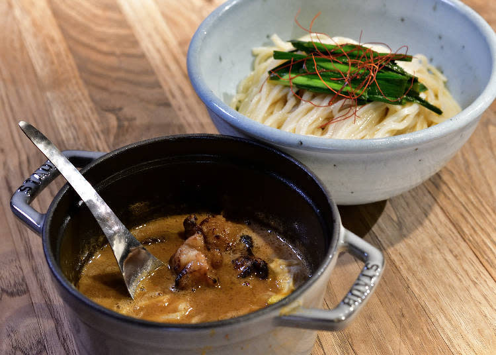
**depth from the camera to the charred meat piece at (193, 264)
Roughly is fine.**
I'd say 38 cm.

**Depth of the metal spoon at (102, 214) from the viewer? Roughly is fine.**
Close to 38 cm.

